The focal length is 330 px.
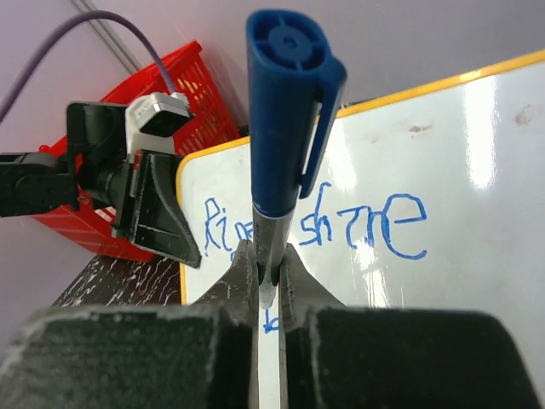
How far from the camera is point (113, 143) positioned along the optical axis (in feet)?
1.23

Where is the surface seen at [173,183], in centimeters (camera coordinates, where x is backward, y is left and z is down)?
(-35.3, 10.9, -2.6)

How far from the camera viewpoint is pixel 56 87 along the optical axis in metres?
0.77

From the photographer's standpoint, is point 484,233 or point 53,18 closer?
point 484,233

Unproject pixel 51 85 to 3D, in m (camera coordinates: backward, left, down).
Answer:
(-0.760, 0.517, -0.282)

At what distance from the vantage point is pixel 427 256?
0.658 ft

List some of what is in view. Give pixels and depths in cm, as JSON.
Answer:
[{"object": "writing", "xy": [371, 224], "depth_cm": 22.3}, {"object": "marker", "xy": [289, 128], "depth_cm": 5.2}]

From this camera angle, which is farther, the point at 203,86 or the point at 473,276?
the point at 203,86

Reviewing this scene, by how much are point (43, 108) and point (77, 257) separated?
35.2cm

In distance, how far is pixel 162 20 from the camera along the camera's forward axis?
73.0 centimetres

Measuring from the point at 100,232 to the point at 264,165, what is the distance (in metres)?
0.60

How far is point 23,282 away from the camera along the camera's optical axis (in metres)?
0.72

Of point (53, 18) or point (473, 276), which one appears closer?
point (473, 276)

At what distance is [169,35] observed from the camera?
0.76 m

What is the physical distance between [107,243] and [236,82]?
0.45 m

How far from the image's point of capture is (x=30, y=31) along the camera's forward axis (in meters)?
0.73

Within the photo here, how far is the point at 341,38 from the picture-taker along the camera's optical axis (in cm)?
58.1

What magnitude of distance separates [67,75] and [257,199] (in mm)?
916
